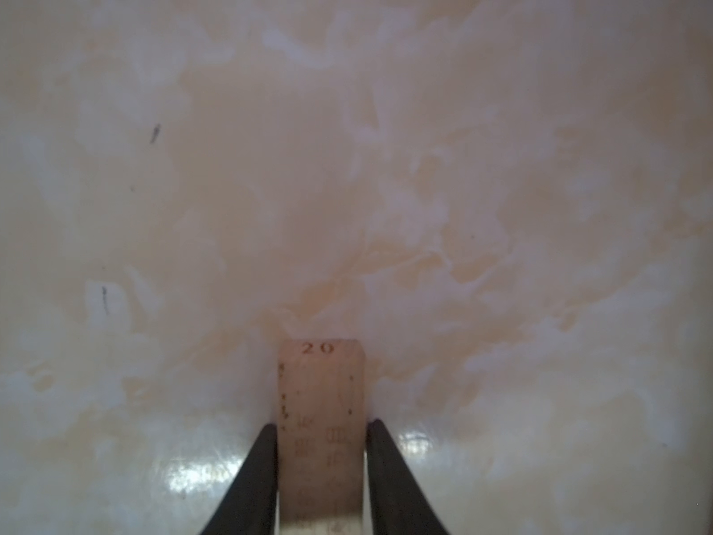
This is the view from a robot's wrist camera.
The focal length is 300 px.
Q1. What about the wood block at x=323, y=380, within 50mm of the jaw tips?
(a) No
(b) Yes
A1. (b) Yes

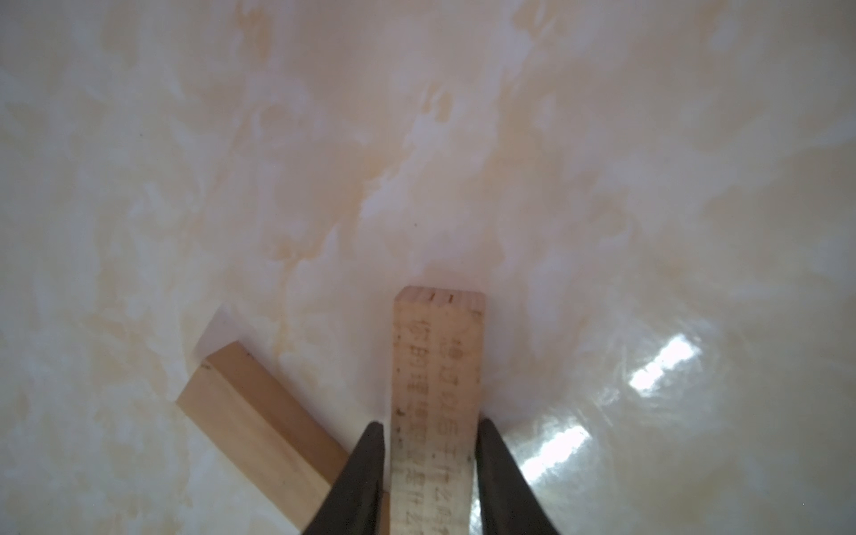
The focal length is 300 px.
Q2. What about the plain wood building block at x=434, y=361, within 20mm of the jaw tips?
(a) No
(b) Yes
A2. (a) No

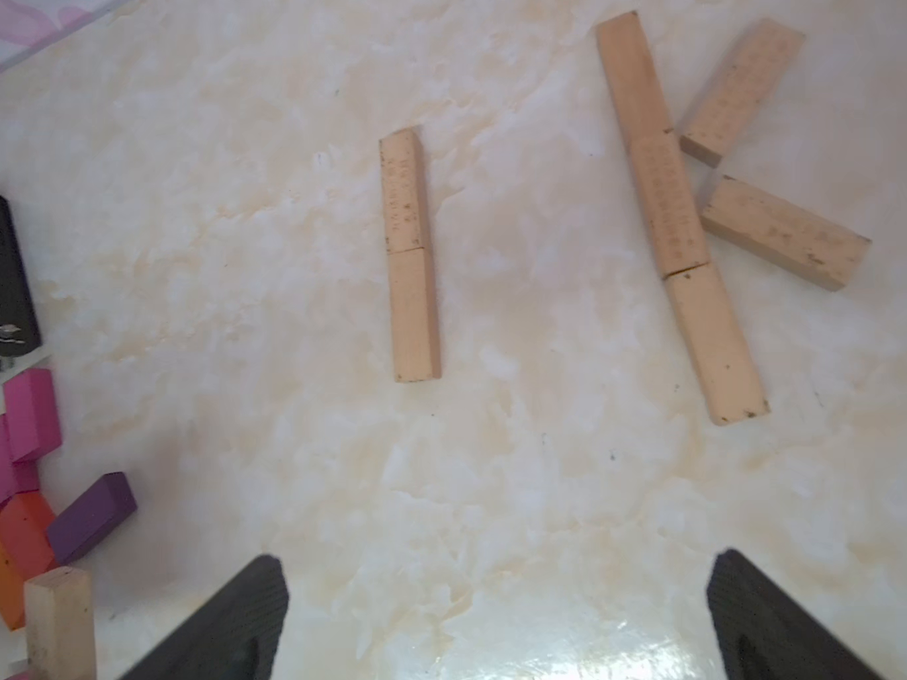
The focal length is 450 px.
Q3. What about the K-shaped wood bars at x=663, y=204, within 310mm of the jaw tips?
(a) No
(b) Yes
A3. (b) Yes

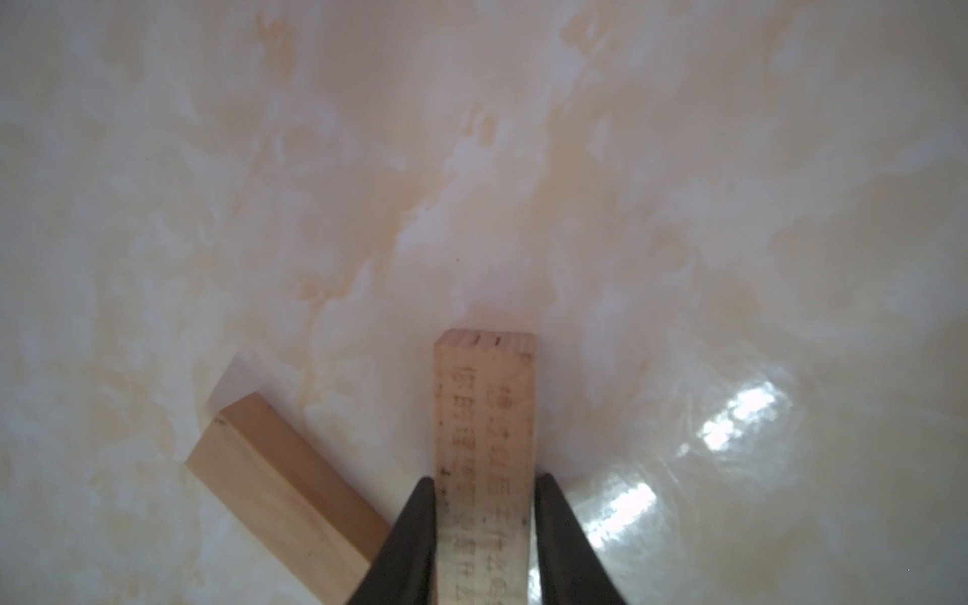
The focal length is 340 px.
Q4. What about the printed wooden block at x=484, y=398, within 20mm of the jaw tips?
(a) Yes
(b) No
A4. (b) No

